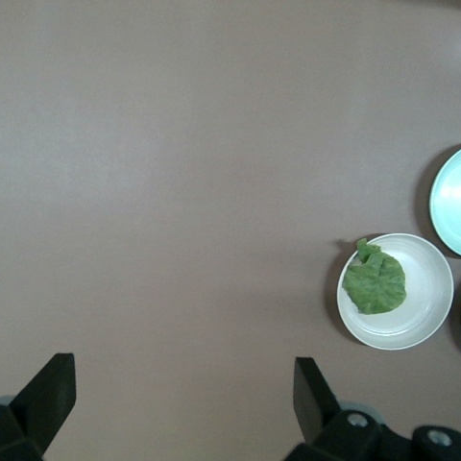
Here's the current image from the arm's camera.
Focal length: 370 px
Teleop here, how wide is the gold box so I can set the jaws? Not in the image.
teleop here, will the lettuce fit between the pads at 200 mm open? Yes.
